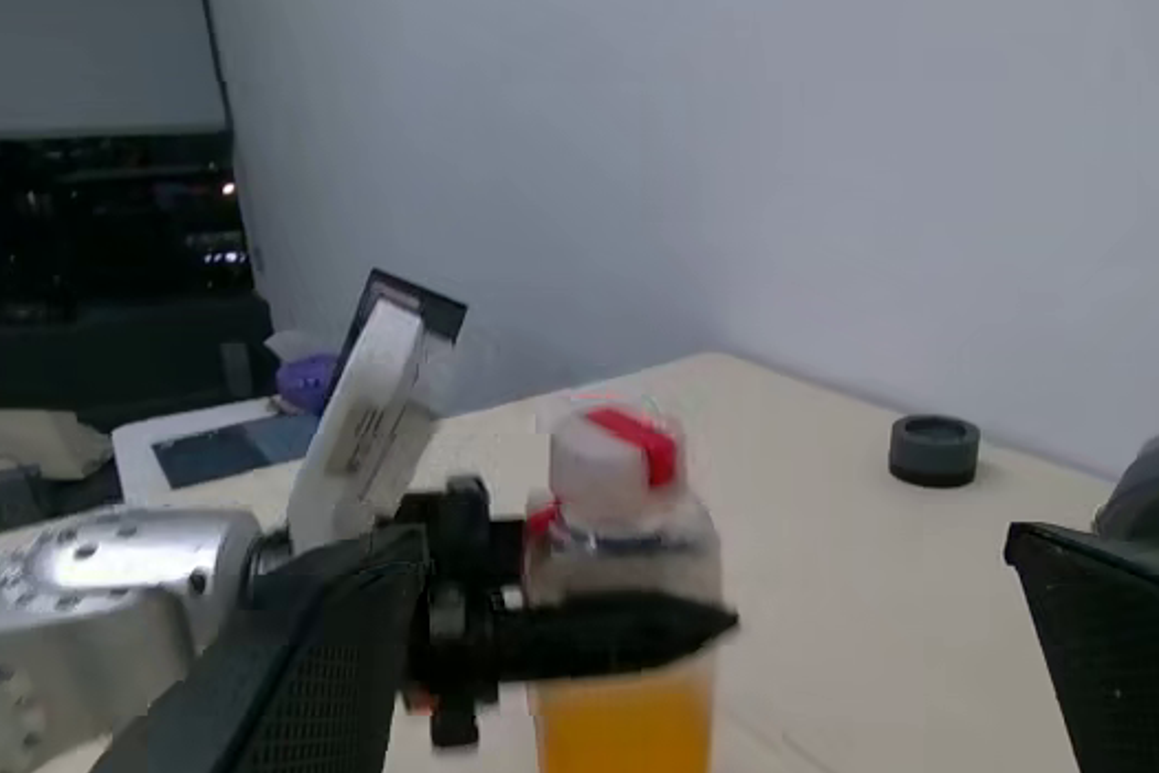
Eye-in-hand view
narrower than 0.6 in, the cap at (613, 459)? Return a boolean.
false

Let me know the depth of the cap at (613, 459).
225 mm

